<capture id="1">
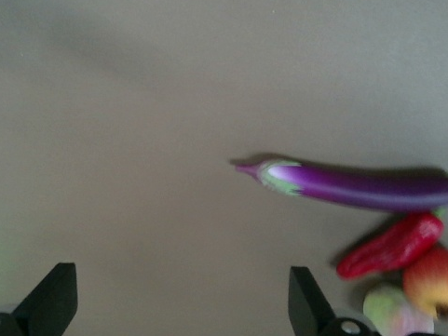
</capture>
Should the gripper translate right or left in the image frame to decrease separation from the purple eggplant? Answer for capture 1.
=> right
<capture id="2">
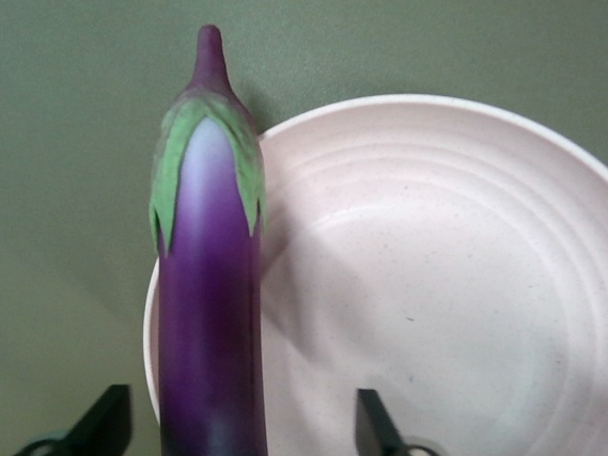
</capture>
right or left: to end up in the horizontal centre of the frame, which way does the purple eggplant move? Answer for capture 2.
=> right
